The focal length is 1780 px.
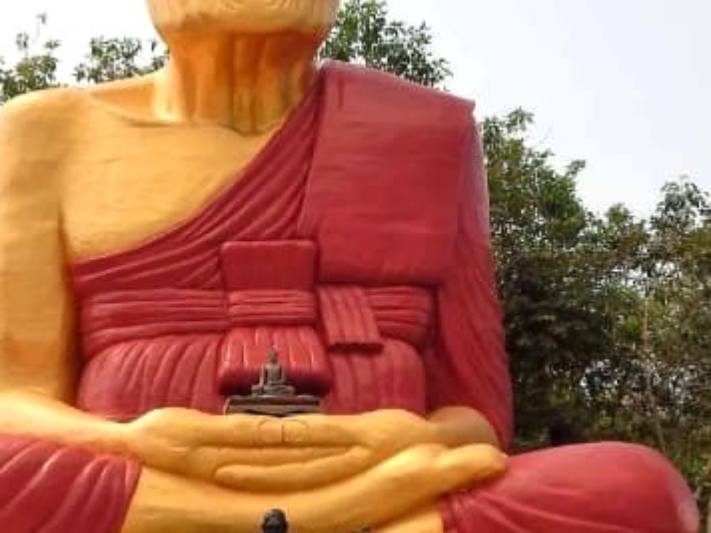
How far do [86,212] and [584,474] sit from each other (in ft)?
11.6

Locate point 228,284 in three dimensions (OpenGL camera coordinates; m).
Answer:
(-0.79, -0.11, -11.06)

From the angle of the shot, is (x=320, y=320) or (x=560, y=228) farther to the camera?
(x=560, y=228)

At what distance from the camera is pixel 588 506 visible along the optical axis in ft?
32.8

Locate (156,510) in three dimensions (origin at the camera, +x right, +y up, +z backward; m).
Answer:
(-1.11, -1.36, -9.88)

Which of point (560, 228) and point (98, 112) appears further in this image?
point (560, 228)

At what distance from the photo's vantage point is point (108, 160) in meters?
11.4

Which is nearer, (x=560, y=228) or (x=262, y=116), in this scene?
(x=262, y=116)

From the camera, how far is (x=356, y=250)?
1120 cm

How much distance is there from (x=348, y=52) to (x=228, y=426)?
8362 millimetres

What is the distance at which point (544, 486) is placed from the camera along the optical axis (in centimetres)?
1007

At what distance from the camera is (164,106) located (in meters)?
11.8

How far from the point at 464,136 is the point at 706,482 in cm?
683

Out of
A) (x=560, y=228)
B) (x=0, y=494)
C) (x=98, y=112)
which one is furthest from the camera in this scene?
(x=560, y=228)

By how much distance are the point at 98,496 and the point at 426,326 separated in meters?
2.56

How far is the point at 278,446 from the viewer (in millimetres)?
10162

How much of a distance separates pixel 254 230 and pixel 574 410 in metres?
6.88

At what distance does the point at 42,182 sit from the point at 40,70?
5362 mm

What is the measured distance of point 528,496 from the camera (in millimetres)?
10052

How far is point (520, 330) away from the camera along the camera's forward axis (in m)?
17.2

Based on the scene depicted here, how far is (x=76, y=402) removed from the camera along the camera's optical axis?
1115 cm

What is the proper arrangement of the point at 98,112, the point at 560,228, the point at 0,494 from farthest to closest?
the point at 560,228 → the point at 98,112 → the point at 0,494

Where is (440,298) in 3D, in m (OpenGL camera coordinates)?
(0.54, -0.21, -11.55)
